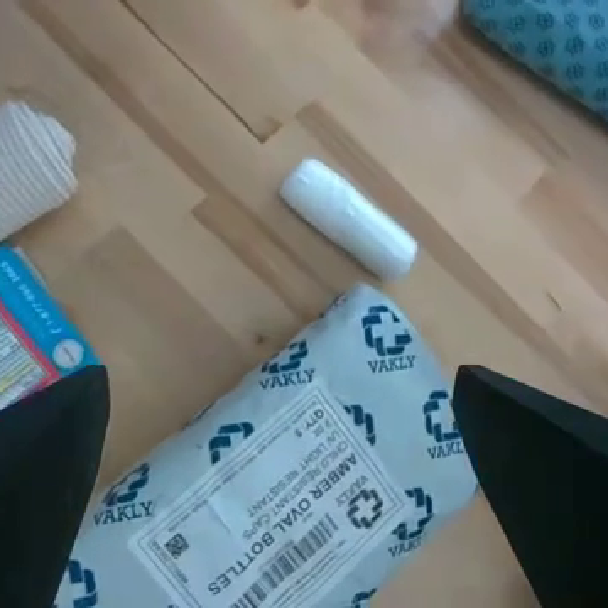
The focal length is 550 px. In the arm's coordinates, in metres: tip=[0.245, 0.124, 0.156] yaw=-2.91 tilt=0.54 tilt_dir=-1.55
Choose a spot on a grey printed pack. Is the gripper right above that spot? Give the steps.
Grey printed pack: pixel (274, 482)
Where the gripper would land: (233, 398)
Error right in the image ≈ 0.017 m
Error up in the image ≈ -0.034 m
Image right, in the arm's axes = (cos(yaw), sin(yaw)) = (cos(-2.91), sin(-2.91)) = (-0.973, -0.230)
Image up, in the arm's axes = (-sin(yaw), cos(yaw)) = (0.230, -0.973)
Move = error right · image right + error up · image up = 0.017 · (-0.973, -0.230) + (-0.034) · (0.230, -0.973) = (-0.024, 0.029) m
New position = tip + move = (0.245, 0.124) + (-0.024, 0.029) = (0.221, 0.153) m
Distance to move = √((-0.024)² + 0.029²) = 0.038 m
Lined up (within 0.02 m)? 0.038 ≥ 0.02, so no
